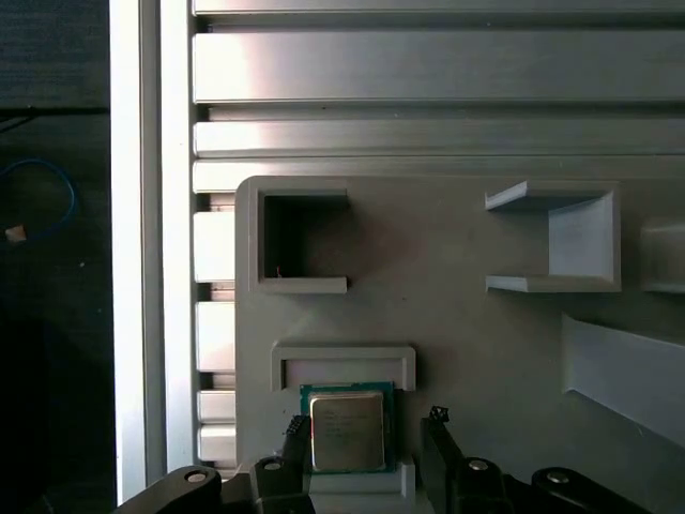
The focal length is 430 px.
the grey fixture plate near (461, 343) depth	182 millimeters.
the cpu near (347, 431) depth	168 millimeters.
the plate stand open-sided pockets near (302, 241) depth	182 millimeters.
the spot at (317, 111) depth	191 millimeters.
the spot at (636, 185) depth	183 millimeters.
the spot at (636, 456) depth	183 millimeters.
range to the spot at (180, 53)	189 millimeters.
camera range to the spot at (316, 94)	188 millimeters.
